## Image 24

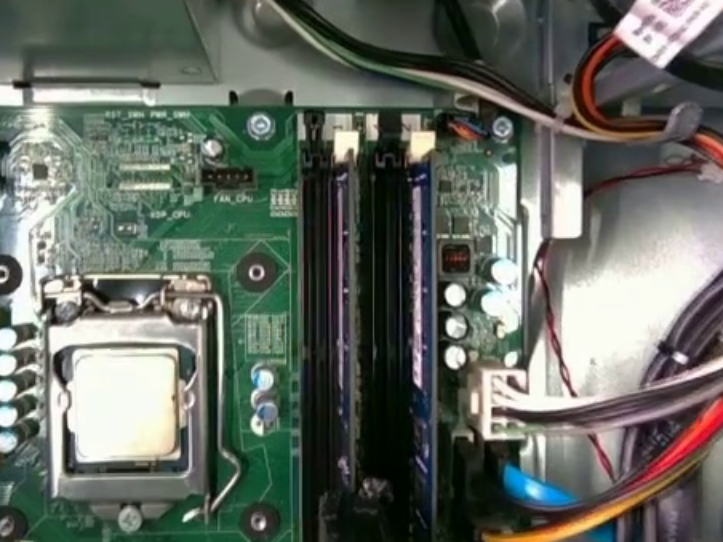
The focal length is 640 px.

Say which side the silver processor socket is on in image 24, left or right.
left

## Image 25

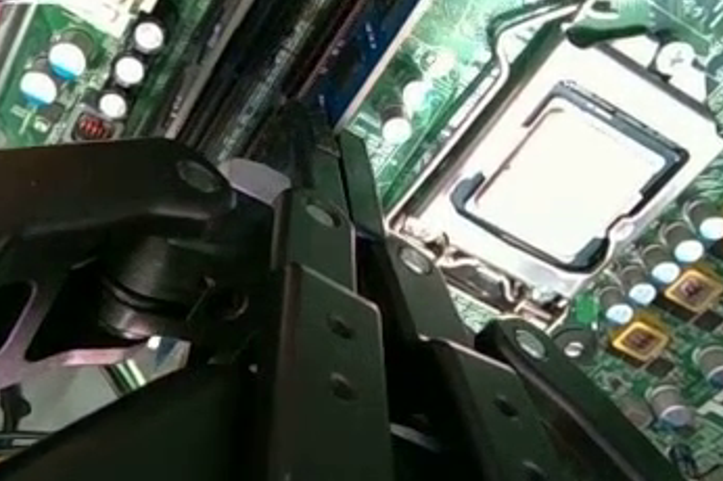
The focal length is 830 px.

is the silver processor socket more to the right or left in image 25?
right

